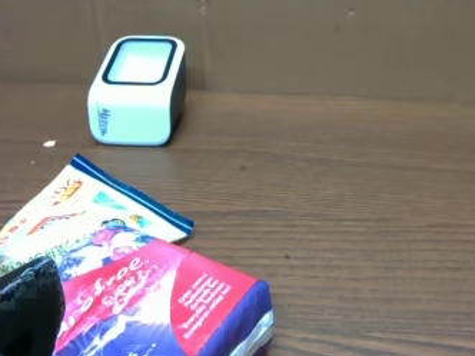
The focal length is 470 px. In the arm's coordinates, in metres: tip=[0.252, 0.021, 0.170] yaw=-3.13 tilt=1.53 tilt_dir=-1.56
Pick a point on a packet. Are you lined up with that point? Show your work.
Packet: pixel (85, 199)
Going straight down, the gripper lands: below the image
Offset right in the image ≈ -0.152 m
Offset up in the image ≈ 0.217 m
Image right, in the arm's axes = (cos(yaw), sin(yaw)) = (cos(-3.13), sin(-3.13)) = (-1.000, -0.012)
Image up, in the arm's axes = (-sin(yaw), cos(yaw)) = (0.012, -1.000)
Move = offset right × image right + offset up × image up = -0.152 × (-1.000, -0.012) + 0.217 × (0.012, -1.000) = (0.155, -0.215) m
Target = tip + move = (0.252, 0.021) + (0.155, -0.215) = (0.407, -0.194) m
Length of the move = √(0.155² + (-0.215)²) = 0.265 m
Lined up (within 0.02 m)? 0.265 ≥ 0.02, so no
